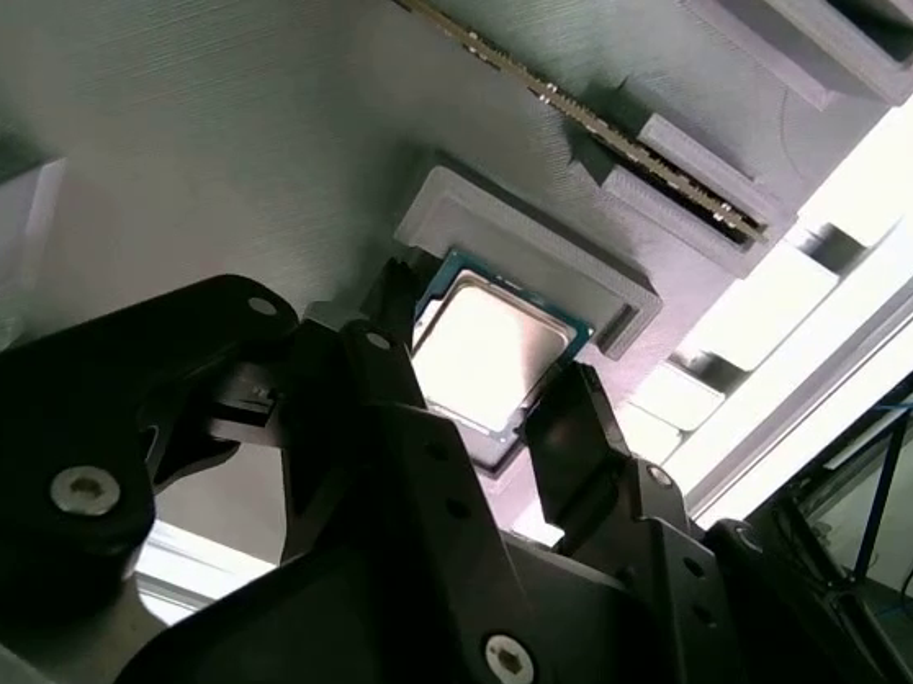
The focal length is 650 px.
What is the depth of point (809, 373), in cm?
17.3
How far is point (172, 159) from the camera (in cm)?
13.7
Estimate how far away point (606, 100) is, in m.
0.128
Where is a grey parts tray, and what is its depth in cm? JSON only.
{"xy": [458, 211], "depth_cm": 13.1}
